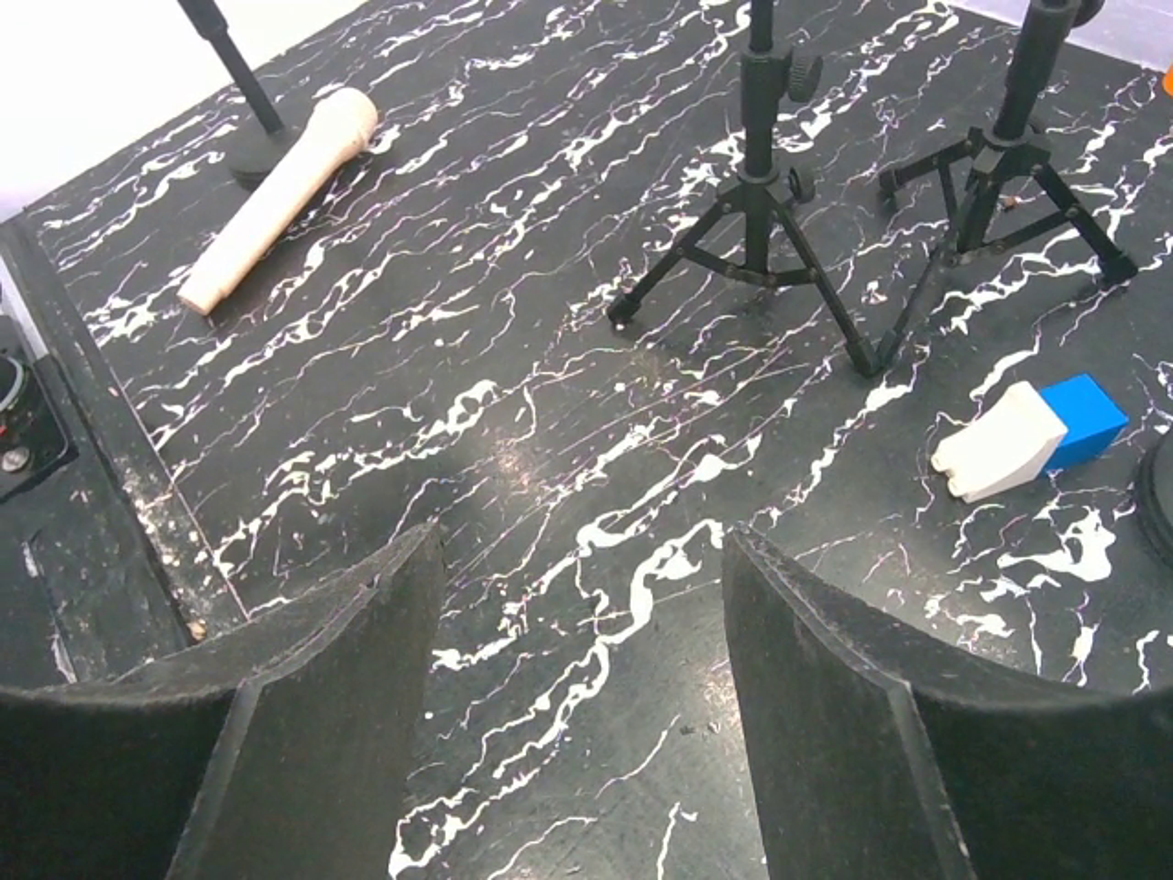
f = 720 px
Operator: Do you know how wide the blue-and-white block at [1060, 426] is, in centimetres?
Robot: The blue-and-white block at [1060, 426]: about 4.5 centimetres.
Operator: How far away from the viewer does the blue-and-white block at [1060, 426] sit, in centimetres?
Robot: The blue-and-white block at [1060, 426] sits about 33.0 centimetres away.
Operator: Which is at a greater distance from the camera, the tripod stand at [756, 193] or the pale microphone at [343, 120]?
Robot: The pale microphone, I'd say.
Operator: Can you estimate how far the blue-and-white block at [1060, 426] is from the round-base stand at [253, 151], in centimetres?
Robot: Just about 66.5 centimetres.
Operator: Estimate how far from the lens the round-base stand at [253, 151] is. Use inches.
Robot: 25.5 inches.
